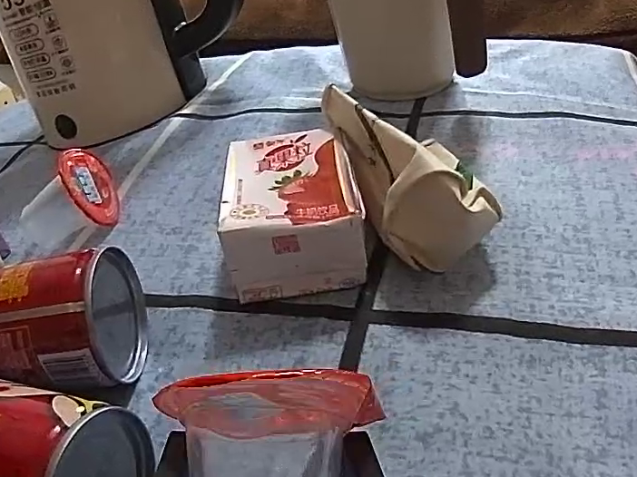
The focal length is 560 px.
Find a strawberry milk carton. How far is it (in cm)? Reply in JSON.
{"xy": [290, 220], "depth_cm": 19.6}
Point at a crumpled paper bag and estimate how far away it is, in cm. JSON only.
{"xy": [413, 184], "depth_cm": 18.3}
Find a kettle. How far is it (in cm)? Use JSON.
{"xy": [95, 3], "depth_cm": 32.2}
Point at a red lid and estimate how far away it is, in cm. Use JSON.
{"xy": [88, 184], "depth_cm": 27.5}
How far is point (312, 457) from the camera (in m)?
0.105
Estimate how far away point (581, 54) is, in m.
0.326
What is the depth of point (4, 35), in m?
0.344
